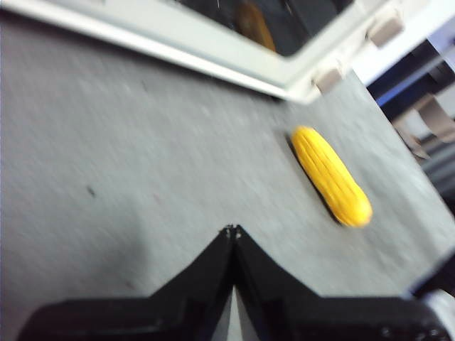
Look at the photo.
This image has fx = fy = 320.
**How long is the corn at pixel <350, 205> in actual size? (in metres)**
0.139 m.

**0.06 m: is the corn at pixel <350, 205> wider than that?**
No.

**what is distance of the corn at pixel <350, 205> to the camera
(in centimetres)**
35.7 cm.

